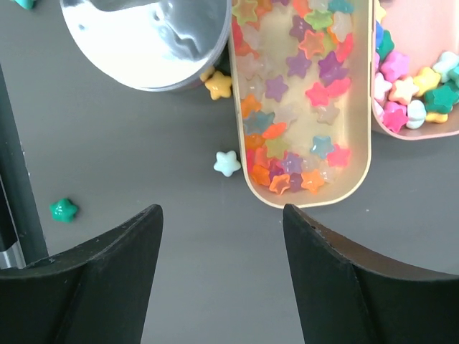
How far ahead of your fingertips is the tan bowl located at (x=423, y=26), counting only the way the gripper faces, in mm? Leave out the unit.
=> 164
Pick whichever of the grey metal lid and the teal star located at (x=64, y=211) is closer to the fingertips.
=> grey metal lid
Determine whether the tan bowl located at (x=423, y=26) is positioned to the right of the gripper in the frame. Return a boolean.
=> True
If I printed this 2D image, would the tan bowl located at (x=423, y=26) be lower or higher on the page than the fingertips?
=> Higher
